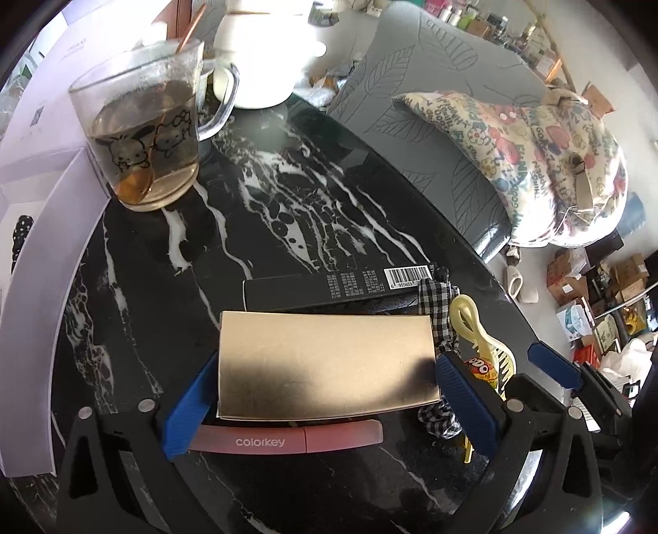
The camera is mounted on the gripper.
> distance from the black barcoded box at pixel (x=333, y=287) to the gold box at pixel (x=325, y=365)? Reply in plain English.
The straight-line distance between the black barcoded box at pixel (x=333, y=287) and the gold box at pixel (x=325, y=365) is 4.3 centimeters.
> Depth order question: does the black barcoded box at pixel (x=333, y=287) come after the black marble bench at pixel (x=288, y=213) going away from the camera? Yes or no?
no
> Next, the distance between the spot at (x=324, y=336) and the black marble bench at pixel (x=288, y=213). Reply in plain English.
Straight-line distance, the spot at (x=324, y=336) to the black marble bench at pixel (x=288, y=213): 10.4 centimeters.
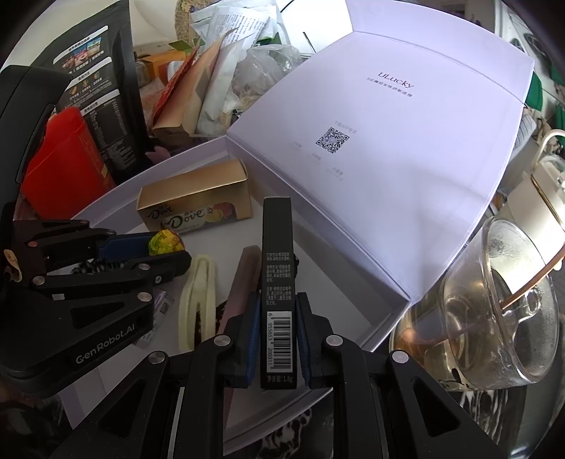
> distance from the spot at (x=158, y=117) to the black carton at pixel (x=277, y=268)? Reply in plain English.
The straight-line distance between the spot at (x=158, y=117) and the black carton at pixel (x=277, y=268) is 24.0 centimeters.
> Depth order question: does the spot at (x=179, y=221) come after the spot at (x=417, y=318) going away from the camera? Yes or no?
yes
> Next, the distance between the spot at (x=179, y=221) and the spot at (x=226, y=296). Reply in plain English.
Straight-line distance, the spot at (x=179, y=221) to the spot at (x=226, y=296): 7.8 centimeters.
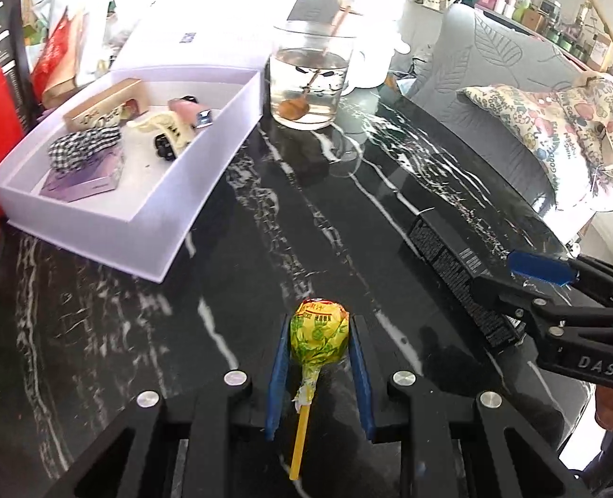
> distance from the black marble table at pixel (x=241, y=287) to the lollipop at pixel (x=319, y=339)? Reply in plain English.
The straight-line distance between the black marble table at pixel (x=241, y=287) and the lollipop at pixel (x=319, y=339) is 8.9 centimeters.
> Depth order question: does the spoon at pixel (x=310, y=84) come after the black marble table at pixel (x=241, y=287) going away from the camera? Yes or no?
yes
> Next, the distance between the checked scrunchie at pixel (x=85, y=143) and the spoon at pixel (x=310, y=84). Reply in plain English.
Straight-line distance, the checked scrunchie at pixel (x=85, y=143) to the spoon at pixel (x=310, y=84): 22.0 centimeters.
